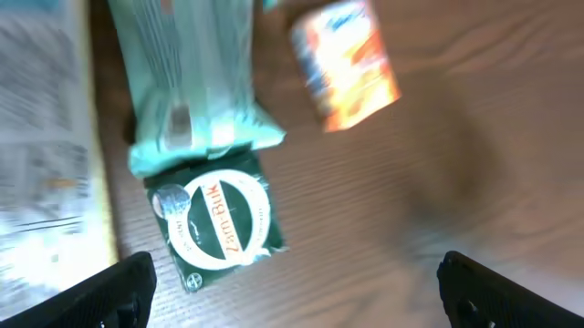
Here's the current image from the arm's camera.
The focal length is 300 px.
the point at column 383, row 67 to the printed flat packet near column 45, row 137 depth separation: 8.6 centimeters
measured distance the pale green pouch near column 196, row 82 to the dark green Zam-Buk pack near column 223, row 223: 7.6 centimeters
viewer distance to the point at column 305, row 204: 21.6 centimeters
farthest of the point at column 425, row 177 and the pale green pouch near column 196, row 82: the point at column 425, row 177
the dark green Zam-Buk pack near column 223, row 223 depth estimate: 16.3 centimeters
